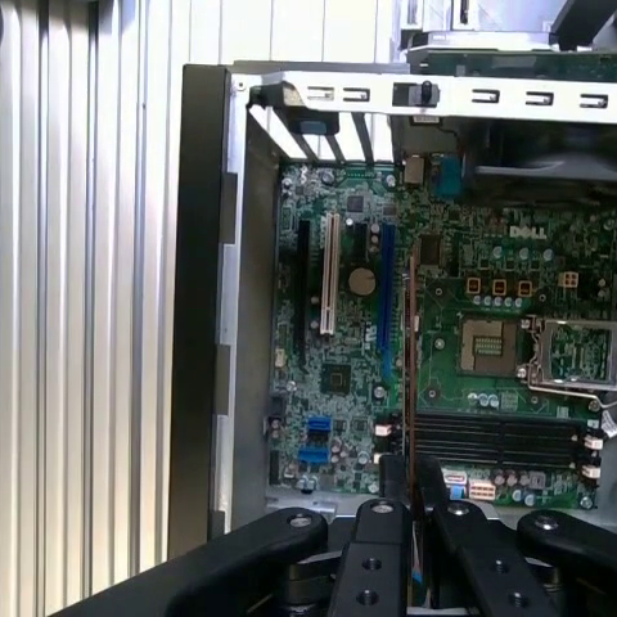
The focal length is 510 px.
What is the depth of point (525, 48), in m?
0.295
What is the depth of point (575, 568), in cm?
9.7
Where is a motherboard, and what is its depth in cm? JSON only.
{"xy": [521, 334], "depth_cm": 36.8}
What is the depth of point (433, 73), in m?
0.324
